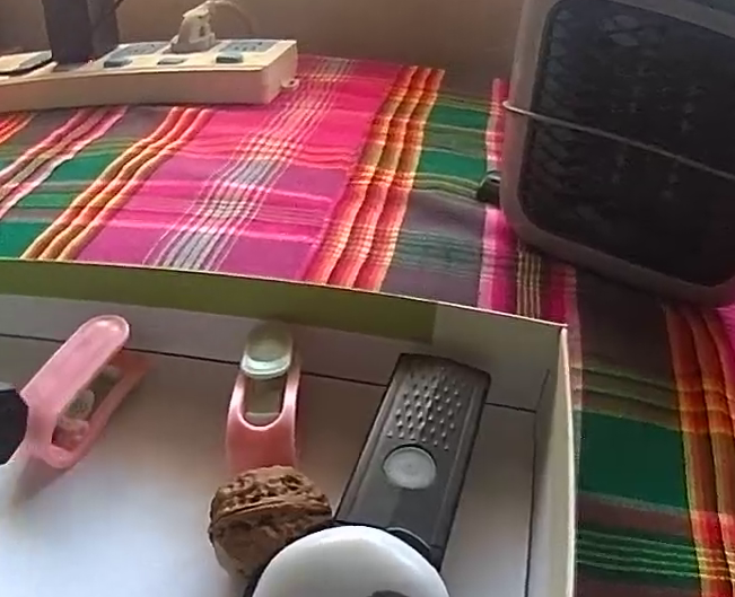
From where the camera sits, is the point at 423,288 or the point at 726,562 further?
the point at 423,288

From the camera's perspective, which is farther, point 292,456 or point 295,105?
point 295,105

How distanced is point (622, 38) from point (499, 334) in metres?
0.124

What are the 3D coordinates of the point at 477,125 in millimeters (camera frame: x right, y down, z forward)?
(67, -109, 418)

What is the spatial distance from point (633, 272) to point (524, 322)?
9.7 centimetres

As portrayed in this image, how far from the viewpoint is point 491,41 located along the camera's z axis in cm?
54.3

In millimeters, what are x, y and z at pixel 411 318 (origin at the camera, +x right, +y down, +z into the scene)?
(13, 6, 199)

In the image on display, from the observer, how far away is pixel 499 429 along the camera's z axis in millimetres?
203

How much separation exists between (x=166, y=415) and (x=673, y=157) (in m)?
0.196

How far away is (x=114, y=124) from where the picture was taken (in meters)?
0.413

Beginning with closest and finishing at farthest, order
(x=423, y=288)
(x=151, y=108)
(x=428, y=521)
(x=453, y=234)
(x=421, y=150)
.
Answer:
(x=428, y=521), (x=423, y=288), (x=453, y=234), (x=421, y=150), (x=151, y=108)

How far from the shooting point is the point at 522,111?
0.853 feet

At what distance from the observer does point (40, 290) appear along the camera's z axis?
0.219 metres

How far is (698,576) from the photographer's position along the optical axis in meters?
0.165

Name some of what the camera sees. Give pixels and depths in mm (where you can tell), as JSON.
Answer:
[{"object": "black remote", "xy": [414, 462], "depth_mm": 164}, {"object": "white-floored box", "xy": [550, 529]}]

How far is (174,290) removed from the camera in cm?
21.0

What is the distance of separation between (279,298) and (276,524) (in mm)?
75

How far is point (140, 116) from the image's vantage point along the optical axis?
0.418 metres
